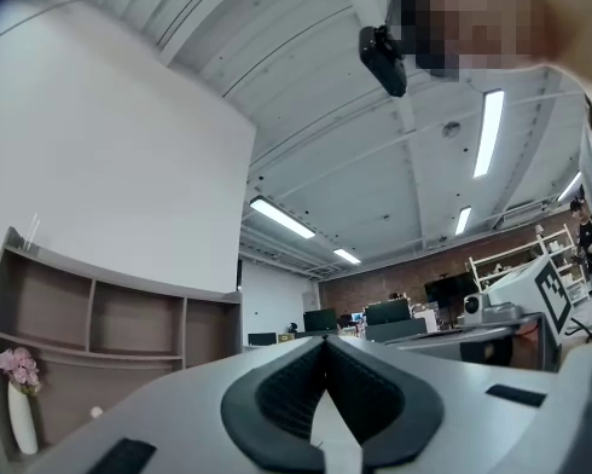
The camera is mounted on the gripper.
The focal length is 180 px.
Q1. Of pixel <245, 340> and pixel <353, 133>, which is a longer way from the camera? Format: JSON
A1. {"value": "pixel <245, 340>"}

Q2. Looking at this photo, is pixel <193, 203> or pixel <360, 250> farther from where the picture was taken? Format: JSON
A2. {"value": "pixel <360, 250>"}

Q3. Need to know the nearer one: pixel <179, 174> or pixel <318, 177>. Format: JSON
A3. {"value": "pixel <179, 174>"}

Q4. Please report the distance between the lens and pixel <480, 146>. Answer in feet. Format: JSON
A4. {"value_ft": 4.1}

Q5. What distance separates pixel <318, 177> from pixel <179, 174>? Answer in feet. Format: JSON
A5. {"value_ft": 5.3}

